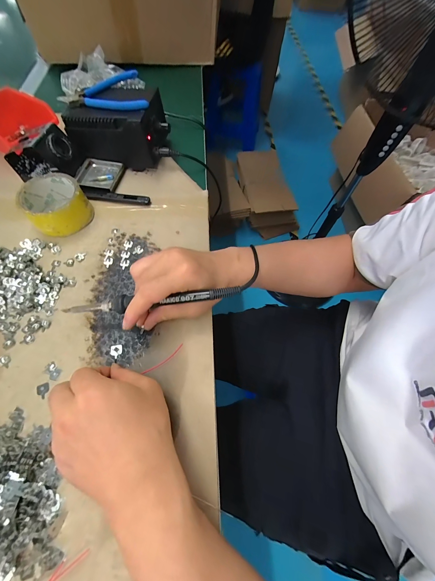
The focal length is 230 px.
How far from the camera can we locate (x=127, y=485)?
0.175m

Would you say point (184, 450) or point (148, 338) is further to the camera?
point (148, 338)

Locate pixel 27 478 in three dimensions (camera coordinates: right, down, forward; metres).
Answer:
(-0.181, 0.179, 0.224)

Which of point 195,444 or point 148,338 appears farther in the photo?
point 148,338

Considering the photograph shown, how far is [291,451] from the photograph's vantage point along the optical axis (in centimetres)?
39.2

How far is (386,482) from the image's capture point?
0.798 ft

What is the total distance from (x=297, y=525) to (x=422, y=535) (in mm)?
226

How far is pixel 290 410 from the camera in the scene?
420 millimetres

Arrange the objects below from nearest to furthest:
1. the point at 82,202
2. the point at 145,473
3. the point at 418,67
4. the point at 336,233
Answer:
the point at 145,473 < the point at 82,202 < the point at 418,67 < the point at 336,233

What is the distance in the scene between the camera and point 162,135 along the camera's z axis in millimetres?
428

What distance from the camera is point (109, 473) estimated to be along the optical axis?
0.179 m

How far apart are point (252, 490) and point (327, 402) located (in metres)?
0.189

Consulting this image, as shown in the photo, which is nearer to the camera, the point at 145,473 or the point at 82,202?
the point at 145,473

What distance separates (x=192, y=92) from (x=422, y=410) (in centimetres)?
76.9

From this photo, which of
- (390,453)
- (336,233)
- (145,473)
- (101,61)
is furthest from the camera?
(336,233)

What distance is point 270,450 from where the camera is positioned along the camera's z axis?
398 millimetres

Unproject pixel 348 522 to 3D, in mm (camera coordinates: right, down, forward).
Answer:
(193, 342, 347)

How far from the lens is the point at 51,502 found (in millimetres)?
222

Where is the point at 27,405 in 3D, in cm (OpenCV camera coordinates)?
(-21.1, 12.7, 26.2)

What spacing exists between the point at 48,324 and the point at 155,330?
0.138 metres

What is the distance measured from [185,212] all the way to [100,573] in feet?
1.393

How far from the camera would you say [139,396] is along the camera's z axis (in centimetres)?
20.5

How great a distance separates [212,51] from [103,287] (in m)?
0.732
